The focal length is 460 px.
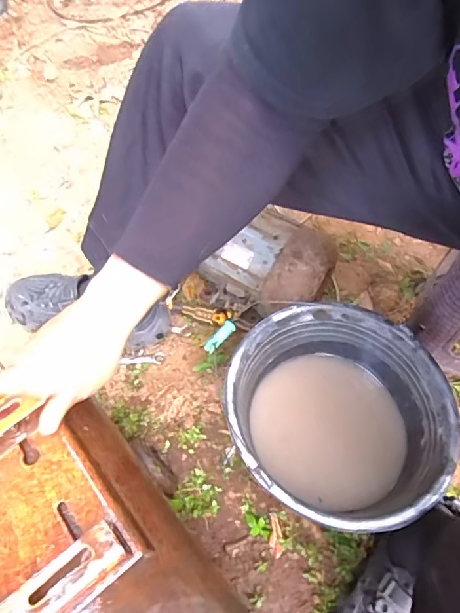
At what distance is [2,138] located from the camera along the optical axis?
108.9 cm

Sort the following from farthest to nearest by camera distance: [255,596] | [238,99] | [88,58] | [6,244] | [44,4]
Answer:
[44,4]
[88,58]
[6,244]
[255,596]
[238,99]

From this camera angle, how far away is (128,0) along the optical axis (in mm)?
1377

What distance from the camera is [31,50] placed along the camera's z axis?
4.114 feet

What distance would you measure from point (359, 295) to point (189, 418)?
387 millimetres

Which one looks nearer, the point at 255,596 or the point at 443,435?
the point at 443,435

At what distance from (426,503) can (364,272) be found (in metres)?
0.496

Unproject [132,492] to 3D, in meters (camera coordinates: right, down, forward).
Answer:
(-0.099, 0.189, 0.462)

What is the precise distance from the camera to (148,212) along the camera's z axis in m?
0.359

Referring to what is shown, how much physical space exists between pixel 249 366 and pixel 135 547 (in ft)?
0.915

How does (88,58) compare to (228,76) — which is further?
(88,58)

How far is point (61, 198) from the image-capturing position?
99.5 centimetres

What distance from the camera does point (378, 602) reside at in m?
0.546

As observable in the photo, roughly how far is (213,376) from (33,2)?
4.467 feet

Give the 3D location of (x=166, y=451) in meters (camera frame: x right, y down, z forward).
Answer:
(-0.100, 0.230, 0.721)

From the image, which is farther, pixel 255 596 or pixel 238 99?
pixel 255 596

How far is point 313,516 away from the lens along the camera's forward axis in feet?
1.598

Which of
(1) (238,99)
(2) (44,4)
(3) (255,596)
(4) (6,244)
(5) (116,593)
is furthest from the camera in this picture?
(2) (44,4)

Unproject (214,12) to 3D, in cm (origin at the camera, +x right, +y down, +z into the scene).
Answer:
(-1.5, -28.0, 43.3)

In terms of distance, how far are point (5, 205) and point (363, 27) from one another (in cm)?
92.6

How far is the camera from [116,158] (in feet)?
1.837

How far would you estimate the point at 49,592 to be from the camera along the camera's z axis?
1.116 feet

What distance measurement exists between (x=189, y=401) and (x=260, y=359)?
19.6 cm
